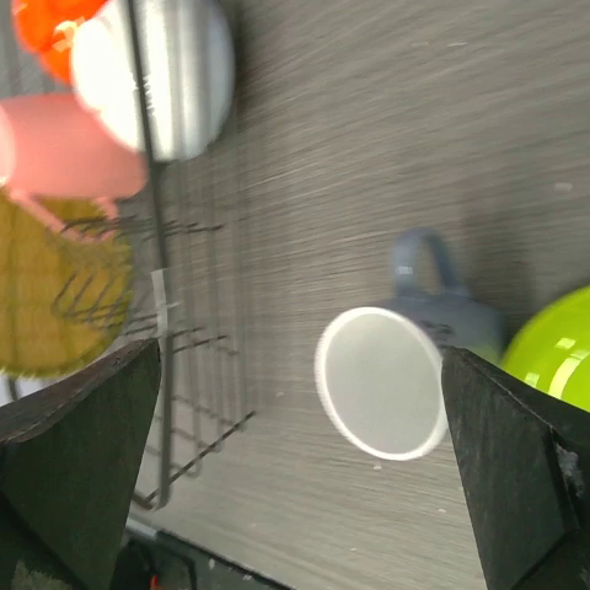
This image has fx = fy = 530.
Is the pink mug closer to the image's right edge than to its left edge? no
Seen from the camera, to align the gripper with the pink mug, should I move the pink mug left or right? right
Is a small rightward camera yaw a good way to centre the dish rack at <180, 221>? no
